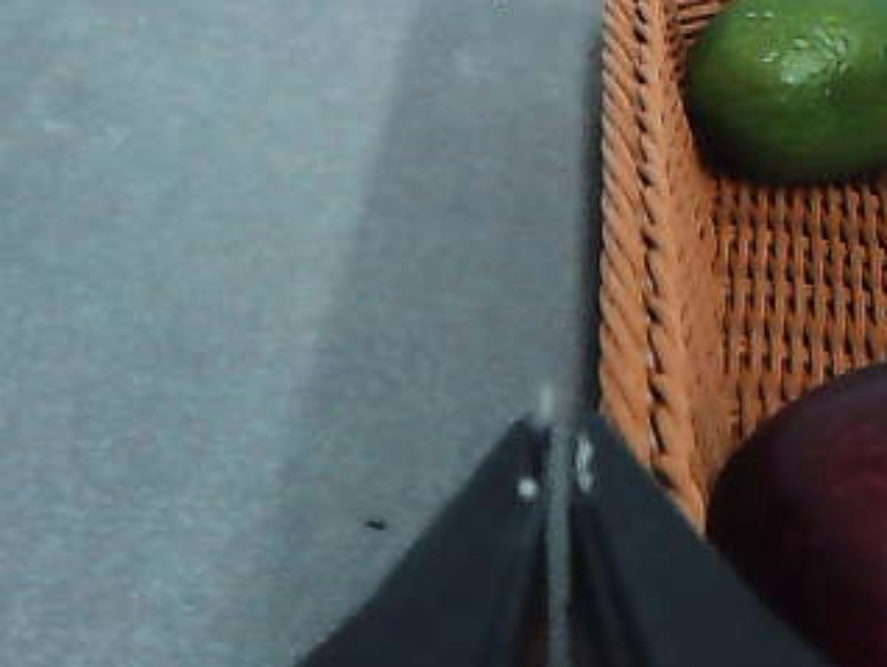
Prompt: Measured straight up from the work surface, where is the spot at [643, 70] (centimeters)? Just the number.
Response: 6.4

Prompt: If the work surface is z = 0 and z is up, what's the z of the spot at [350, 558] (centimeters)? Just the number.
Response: 0.0

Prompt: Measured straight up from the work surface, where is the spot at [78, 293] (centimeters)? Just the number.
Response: 0.0

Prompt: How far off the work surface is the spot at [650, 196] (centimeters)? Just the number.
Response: 6.4

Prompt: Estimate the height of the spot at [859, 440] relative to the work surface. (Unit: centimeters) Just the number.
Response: 6.6

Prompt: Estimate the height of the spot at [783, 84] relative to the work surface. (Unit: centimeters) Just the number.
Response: 5.1

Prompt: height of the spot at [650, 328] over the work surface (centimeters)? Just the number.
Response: 6.3

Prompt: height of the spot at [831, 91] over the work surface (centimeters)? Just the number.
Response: 5.1

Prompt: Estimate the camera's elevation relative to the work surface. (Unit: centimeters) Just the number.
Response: 20.7

